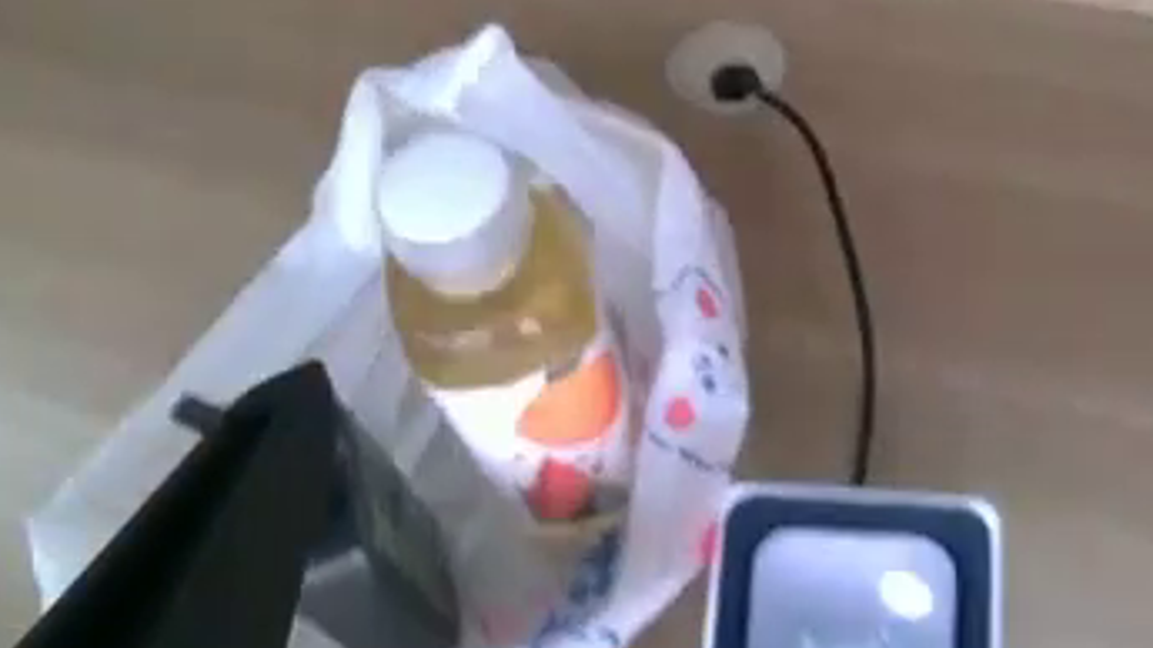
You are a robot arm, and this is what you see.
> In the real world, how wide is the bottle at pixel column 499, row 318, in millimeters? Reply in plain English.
The width across the bottle at pixel column 499, row 318 works out to 59 mm.
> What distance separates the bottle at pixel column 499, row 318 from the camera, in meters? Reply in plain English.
Relative to the camera, the bottle at pixel column 499, row 318 sits at a depth of 0.305 m.
